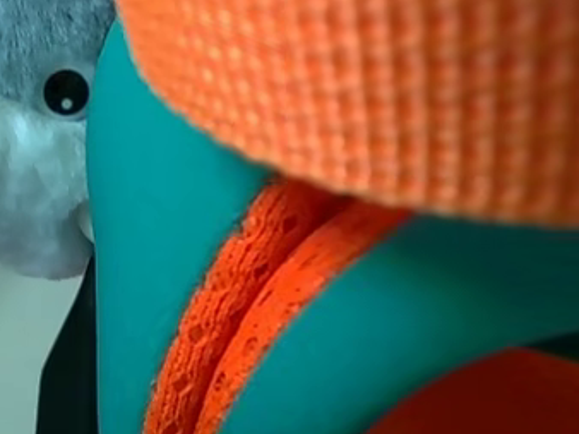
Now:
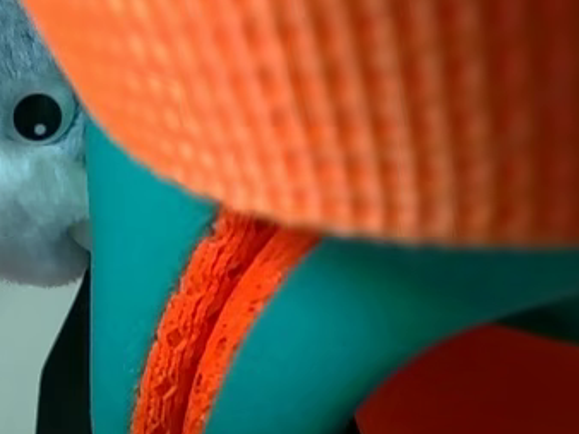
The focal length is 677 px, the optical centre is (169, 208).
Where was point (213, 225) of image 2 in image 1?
moved
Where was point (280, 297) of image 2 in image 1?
moved
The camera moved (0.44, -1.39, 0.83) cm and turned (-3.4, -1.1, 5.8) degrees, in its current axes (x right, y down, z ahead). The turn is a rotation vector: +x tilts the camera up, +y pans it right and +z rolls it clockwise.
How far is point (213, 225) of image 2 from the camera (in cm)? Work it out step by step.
Same point in image 1: it moved, so can't triangulate
Depth by eye ~ 6.4 cm
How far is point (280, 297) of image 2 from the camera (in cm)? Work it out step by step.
Same point in image 1: it moved, so can't triangulate
Depth by eye ~ 6.4 cm
